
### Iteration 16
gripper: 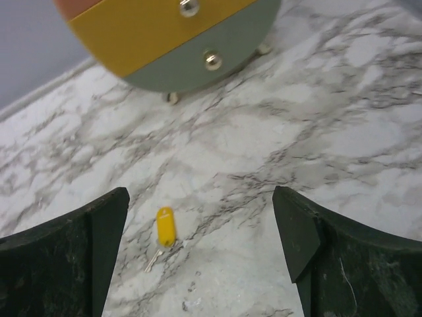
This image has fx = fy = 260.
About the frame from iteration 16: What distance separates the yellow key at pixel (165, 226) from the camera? 31.6 cm

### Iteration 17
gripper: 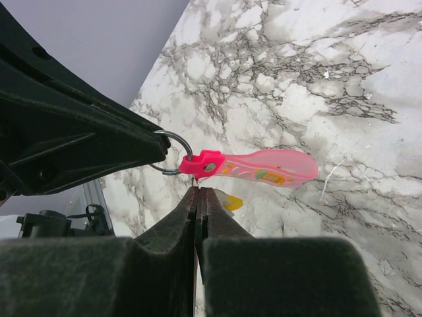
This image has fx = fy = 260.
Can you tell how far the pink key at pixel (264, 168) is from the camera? 16.5 cm
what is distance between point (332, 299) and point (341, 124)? 24.9 cm
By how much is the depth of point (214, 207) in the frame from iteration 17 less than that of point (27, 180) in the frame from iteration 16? 32.8 cm
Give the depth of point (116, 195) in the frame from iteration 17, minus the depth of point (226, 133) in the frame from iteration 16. 19.9 cm

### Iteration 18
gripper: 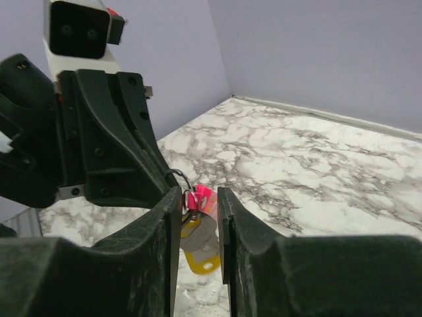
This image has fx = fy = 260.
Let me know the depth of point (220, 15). 82.9 cm
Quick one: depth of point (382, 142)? 55.2 cm
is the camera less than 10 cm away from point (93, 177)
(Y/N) N
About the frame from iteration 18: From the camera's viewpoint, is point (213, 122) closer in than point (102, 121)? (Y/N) N
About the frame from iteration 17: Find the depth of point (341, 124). 24.8 cm
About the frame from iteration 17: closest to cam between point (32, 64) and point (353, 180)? point (32, 64)
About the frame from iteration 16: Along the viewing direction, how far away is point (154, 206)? 33.6 cm
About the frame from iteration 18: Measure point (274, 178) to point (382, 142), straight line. 24.5 cm
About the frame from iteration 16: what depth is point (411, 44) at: 30.8 cm
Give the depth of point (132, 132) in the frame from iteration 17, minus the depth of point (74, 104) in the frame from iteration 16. -34.5 cm
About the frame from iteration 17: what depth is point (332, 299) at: 3.0 cm
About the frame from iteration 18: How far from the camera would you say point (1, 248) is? 3.4 cm
